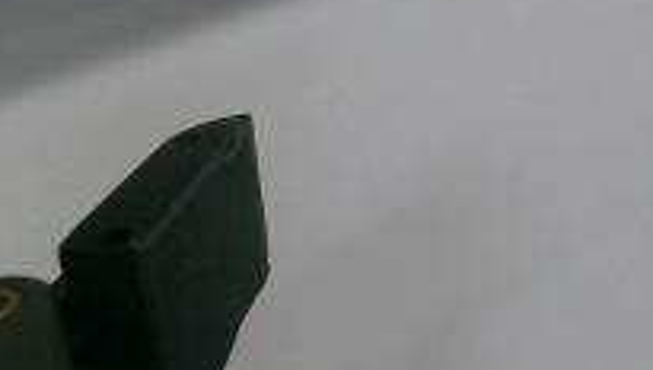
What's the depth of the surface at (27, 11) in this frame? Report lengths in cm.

roughly 21.7 centimeters

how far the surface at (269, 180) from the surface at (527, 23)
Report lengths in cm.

roughly 11.0 centimeters

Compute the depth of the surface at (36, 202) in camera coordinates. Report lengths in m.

roughly 0.186 meters

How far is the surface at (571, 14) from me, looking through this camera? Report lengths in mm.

roughly 241 millimeters

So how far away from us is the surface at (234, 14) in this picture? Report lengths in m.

roughly 0.225 meters

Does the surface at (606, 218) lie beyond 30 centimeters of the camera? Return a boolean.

false

